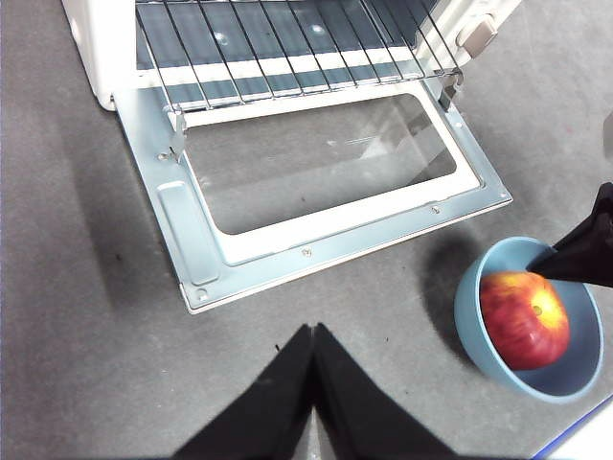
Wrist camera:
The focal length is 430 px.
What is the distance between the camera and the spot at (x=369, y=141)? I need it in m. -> The camera is 0.421 m from the spot at (x=369, y=141).
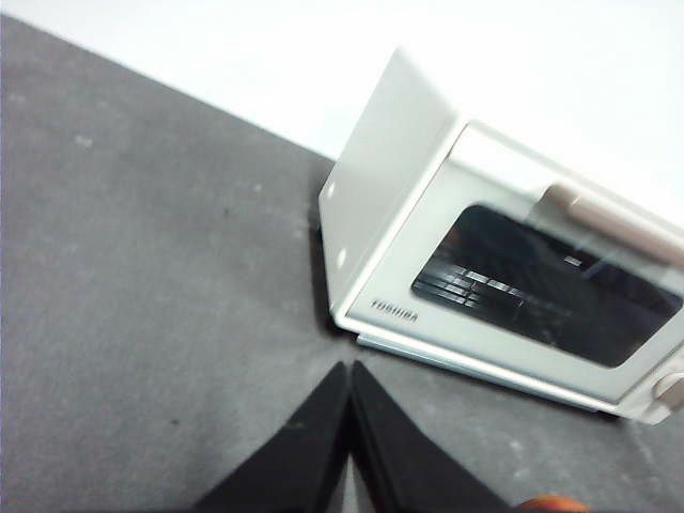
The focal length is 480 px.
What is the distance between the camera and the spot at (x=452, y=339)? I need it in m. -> The camera is 0.400 m from the spot at (x=452, y=339).
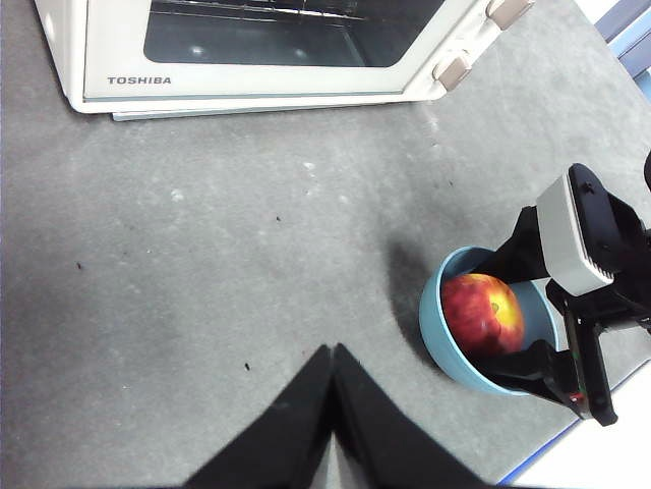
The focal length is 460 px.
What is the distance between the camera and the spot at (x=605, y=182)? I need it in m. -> The camera is 0.661 m from the spot at (x=605, y=182).
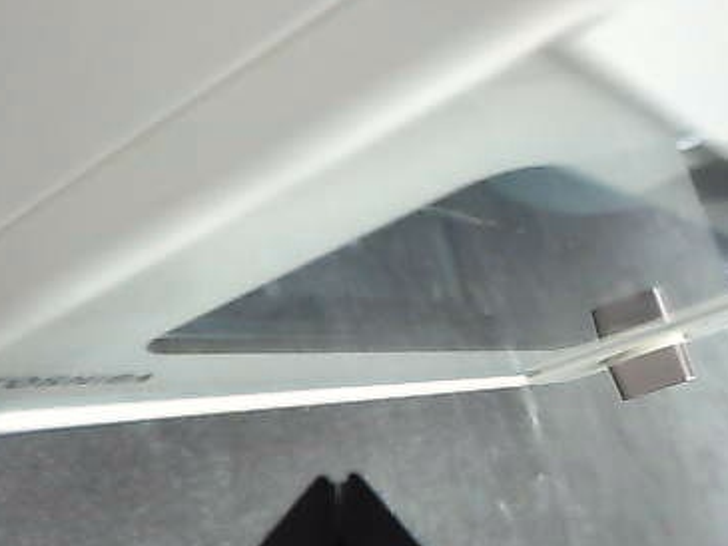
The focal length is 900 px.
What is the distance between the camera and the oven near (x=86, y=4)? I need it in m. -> The camera is 0.119 m from the oven near (x=86, y=4).
